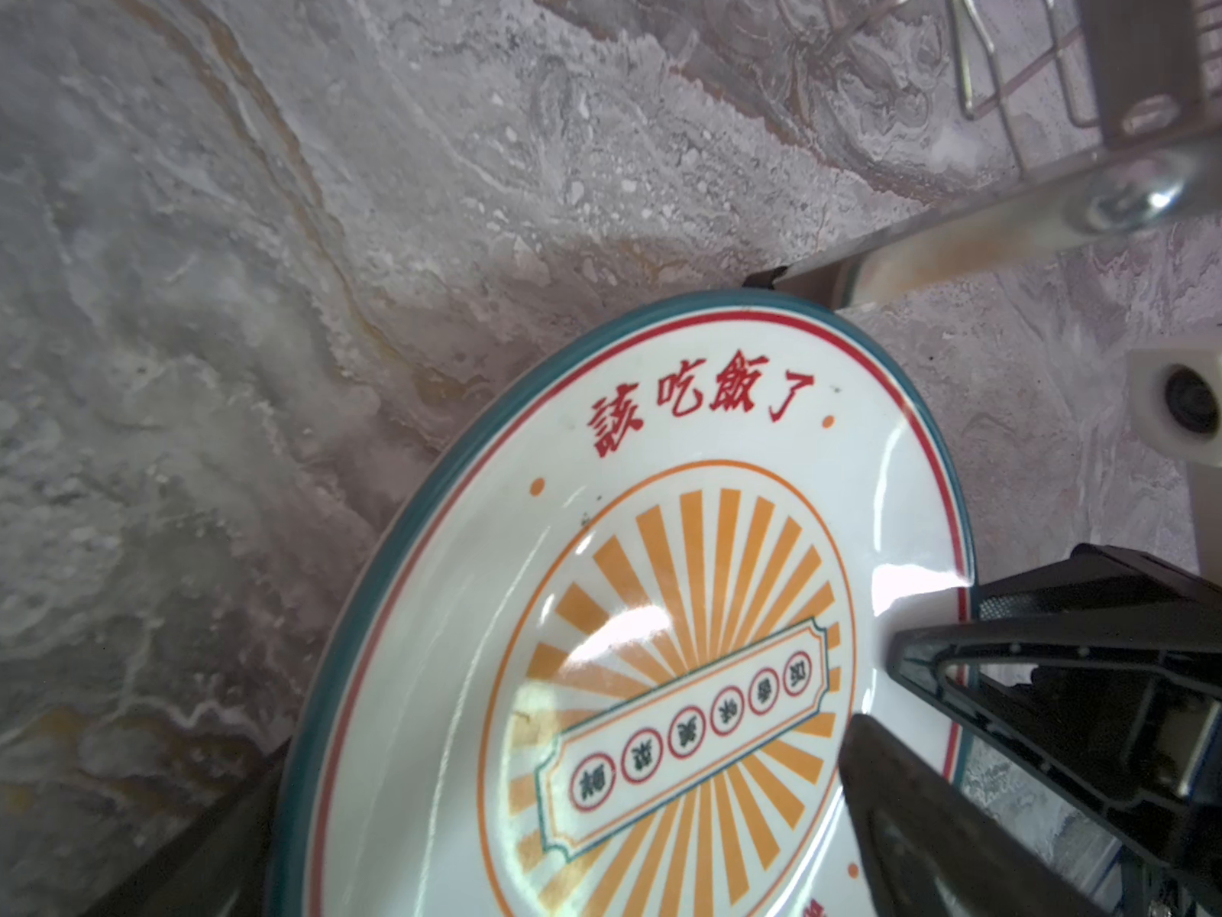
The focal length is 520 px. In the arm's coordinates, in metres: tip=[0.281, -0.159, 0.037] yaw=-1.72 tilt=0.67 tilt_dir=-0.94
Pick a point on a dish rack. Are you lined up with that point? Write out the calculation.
Dish rack: at (1189, 87)
Spot straight below the gripper: (545, 704)
Error right in the picture ≈ 0.069 m
Error up in the picture ≈ 0.101 m
Picture right, in the arm's axes = (cos(yaw), sin(yaw)) = (cos(-1.72), sin(-1.72)) = (-0.149, -0.989)
Picture up, in the arm's axes = (-sin(yaw), cos(yaw)) = (0.989, -0.149)
Move = error right × picture right + error up × picture up = 0.069 × (-0.149, -0.989) + 0.101 × (0.989, -0.149) = (0.090, -0.083) m
New position = tip + move = (0.281, -0.159) + (0.090, -0.083) = (0.371, -0.242) m
Distance to move = √(0.090² + (-0.083)²) = 0.122 m
Lined up (within 0.02 m)? 0.122 ≥ 0.02, so no
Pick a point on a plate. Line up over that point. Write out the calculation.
Plate: at (644, 578)
Spot straight below the gripper: (545, 704)
Error right in the picture ≈ 0.025 m
Error up in the picture ≈ 0.022 m
Picture right, in the arm's axes = (cos(yaw), sin(yaw)) = (cos(-1.72), sin(-1.72)) = (-0.149, -0.989)
Picture up, in the arm's axes = (-sin(yaw), cos(yaw)) = (0.989, -0.149)
Move = error right × picture right + error up × picture up = 0.025 × (-0.149, -0.989) + 0.022 × (0.989, -0.149) = (0.018, -0.028) m
New position = tip + move = (0.281, -0.159) + (0.018, -0.028) = (0.299, -0.187) m
Distance to move = √(0.018² + (-0.028)²) = 0.033 m
Lined up to begin with (within 0.02 m)? 0.033 ≥ 0.02, so no
